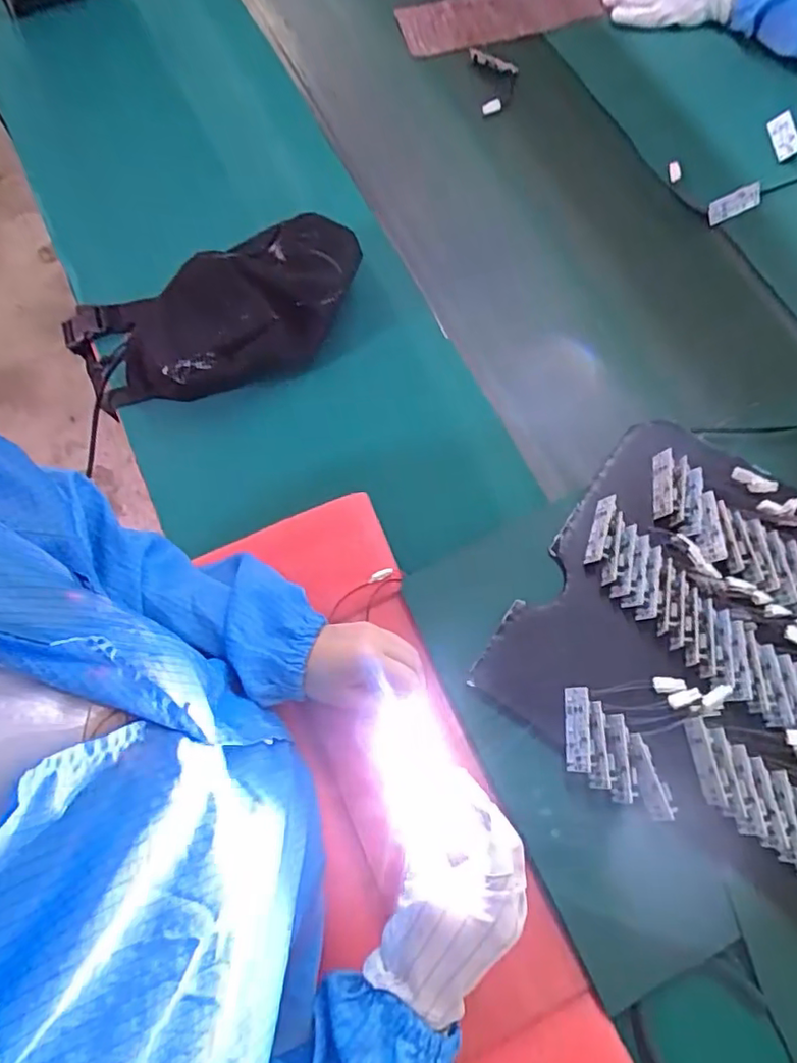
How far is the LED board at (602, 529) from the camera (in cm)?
55.6
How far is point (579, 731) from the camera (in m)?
0.499
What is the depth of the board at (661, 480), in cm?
57.4
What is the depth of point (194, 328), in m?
0.618
